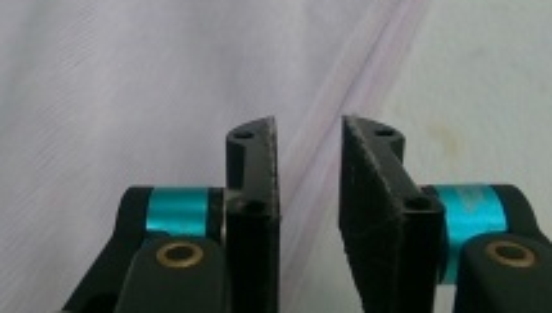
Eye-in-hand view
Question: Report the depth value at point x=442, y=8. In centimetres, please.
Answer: approx. 17.0 centimetres

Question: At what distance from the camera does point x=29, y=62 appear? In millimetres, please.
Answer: approx. 156 millimetres

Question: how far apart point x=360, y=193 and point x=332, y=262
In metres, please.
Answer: approx. 0.038 metres

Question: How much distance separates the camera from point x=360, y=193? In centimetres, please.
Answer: approx. 9.2 centimetres

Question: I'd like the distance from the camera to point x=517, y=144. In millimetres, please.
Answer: approx. 144 millimetres

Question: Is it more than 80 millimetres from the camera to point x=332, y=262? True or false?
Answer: true

